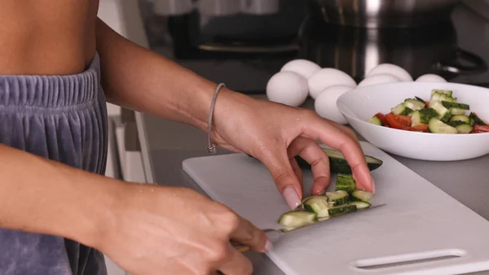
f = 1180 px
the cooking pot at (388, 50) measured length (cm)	26
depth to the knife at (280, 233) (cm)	109
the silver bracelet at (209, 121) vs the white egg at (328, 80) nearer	silver bracelet
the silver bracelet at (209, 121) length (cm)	7
